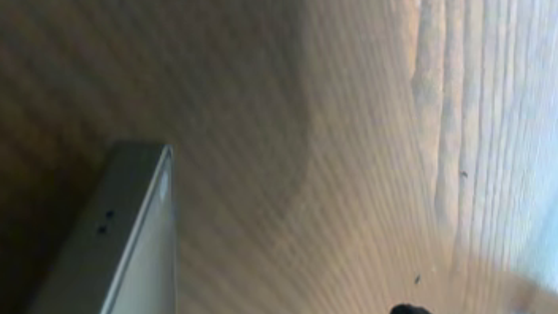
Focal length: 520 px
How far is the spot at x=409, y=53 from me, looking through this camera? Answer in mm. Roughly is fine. 152 millimeters.
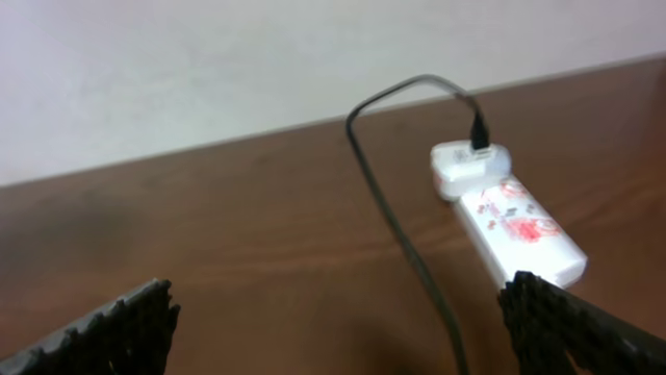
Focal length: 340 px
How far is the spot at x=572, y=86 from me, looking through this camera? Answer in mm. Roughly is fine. 528 millimeters.
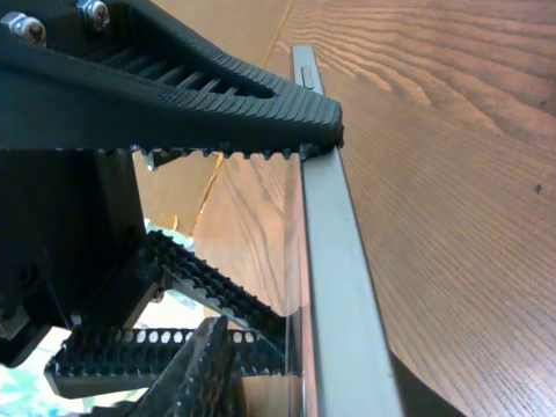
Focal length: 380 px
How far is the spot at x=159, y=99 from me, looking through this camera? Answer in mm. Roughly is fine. 65 millimeters.
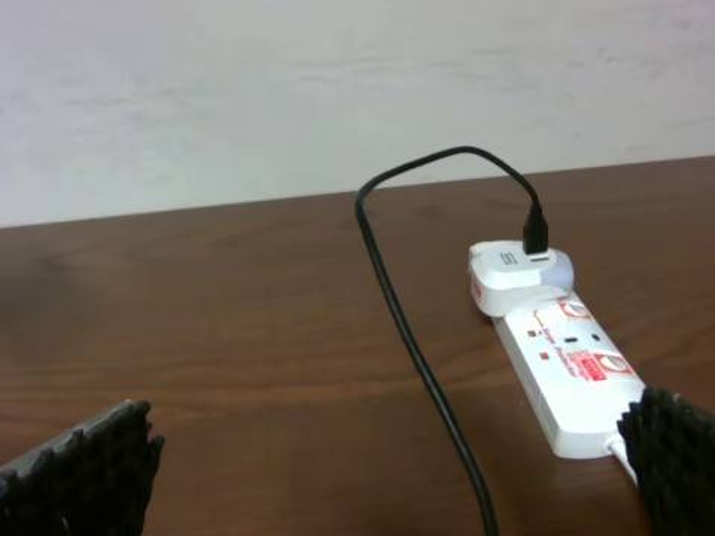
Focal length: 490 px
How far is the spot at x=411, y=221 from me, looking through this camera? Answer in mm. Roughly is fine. 534 millimeters.
